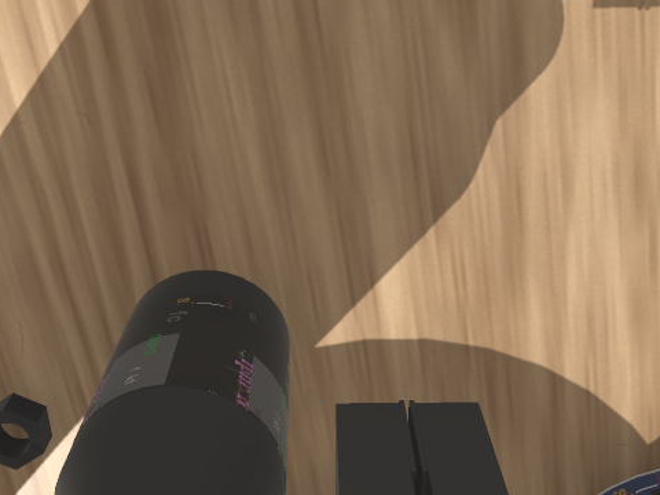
* **viewer distance to the bottle seen at 190,396:** 6 inches.
* **the nut seen at 7,444 camera range:** 9 inches.
* **pixel 7,359 depth estimate:** 8 inches.
* **depth of pixel 239,182:** 8 inches.
